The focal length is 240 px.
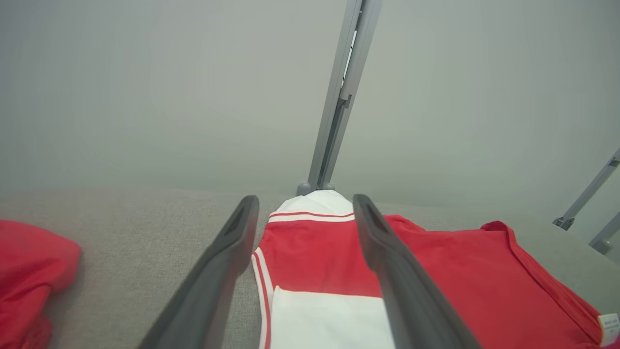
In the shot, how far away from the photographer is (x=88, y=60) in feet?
1.58

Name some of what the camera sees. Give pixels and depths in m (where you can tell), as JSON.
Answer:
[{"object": "red cloth", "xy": [29, 262]}, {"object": "garment", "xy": [319, 257], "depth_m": 0.270}, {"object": "grey metal post", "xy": [339, 97], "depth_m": 0.605}]

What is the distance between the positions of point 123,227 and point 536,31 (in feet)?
3.11

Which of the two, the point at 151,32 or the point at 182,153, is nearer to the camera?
the point at 151,32

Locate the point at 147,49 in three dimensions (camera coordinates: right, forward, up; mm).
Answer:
(-343, 487, 286)

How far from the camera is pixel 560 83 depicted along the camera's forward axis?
63.4 centimetres

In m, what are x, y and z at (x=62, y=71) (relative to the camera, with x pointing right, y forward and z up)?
(-0.533, 0.483, 0.244)

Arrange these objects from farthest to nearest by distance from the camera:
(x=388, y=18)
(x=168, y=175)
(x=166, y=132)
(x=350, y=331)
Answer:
(x=168, y=175) → (x=166, y=132) → (x=388, y=18) → (x=350, y=331)

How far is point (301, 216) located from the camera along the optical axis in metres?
0.32

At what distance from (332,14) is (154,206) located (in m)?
0.51

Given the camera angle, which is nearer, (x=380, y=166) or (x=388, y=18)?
(x=388, y=18)

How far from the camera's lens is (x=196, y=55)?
50.6 cm

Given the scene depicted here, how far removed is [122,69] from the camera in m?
0.50

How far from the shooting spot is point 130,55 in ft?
1.60

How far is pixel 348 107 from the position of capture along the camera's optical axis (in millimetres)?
617

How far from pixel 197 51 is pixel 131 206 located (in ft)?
1.21

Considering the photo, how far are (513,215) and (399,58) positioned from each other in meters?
0.45

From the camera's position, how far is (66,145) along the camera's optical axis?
1.840 ft
